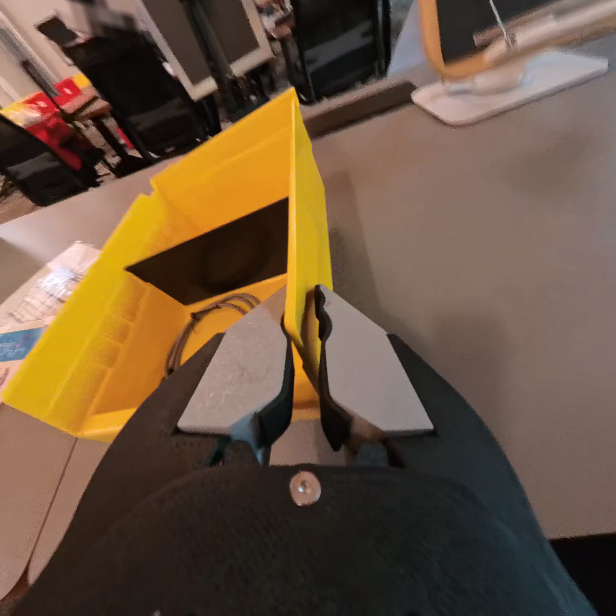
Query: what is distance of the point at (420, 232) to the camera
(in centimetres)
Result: 28.9 centimetres.
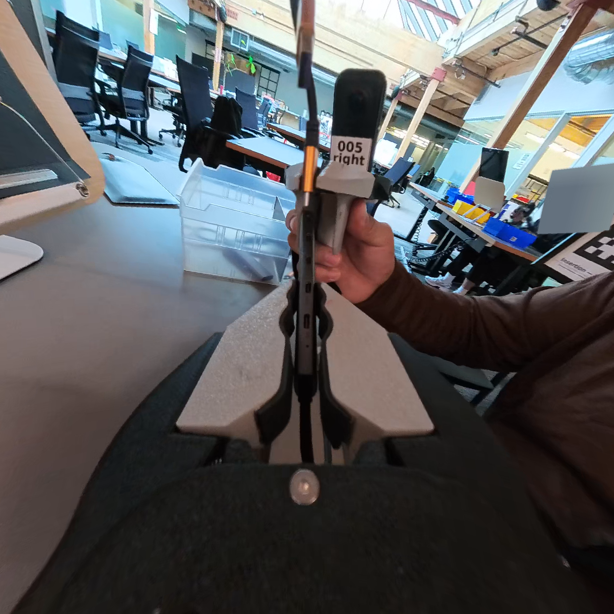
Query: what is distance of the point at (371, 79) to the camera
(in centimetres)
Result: 21.7 centimetres.
